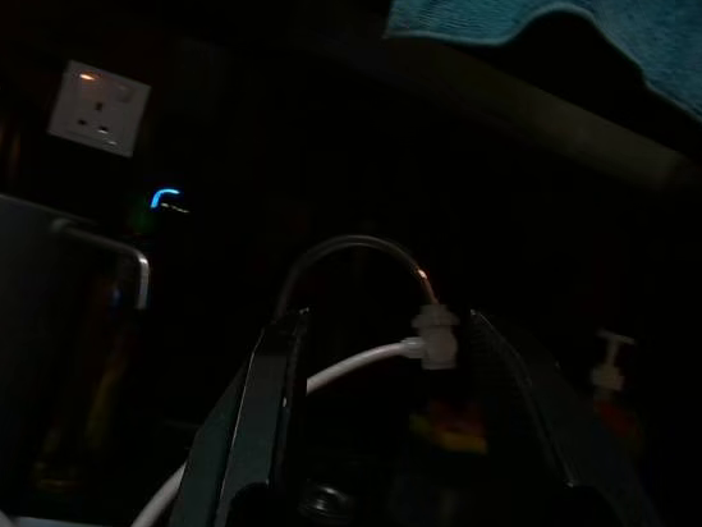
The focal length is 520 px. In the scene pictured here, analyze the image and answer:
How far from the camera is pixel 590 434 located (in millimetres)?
73

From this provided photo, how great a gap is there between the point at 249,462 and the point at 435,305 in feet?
1.463

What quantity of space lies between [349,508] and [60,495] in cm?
28.1

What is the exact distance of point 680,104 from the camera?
32.5cm

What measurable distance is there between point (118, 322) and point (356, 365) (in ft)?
0.722

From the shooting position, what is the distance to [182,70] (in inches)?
21.36

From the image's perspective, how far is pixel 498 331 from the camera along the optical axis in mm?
95

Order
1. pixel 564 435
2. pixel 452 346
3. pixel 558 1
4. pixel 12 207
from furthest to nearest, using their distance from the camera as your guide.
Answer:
1. pixel 452 346
2. pixel 12 207
3. pixel 558 1
4. pixel 564 435

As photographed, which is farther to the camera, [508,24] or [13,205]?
[13,205]

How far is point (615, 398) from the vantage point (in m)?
0.560

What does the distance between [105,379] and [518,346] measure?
0.465 m

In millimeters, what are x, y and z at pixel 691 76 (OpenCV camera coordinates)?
(220, -121, 327)

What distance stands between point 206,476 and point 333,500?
21.22 inches

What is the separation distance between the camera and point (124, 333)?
0.473m

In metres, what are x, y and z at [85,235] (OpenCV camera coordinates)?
(-0.207, -0.022, 0.396)

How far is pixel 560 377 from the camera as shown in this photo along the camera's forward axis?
0.084 metres

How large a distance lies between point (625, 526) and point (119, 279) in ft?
1.534

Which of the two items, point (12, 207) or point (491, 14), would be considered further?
point (12, 207)

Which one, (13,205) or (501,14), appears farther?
(13,205)

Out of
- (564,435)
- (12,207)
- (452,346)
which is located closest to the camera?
(564,435)

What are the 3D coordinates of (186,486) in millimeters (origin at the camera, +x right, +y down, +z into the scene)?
(-22, 30, 69)

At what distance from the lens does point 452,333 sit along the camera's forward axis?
49.6 centimetres

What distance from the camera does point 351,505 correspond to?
22.20 inches
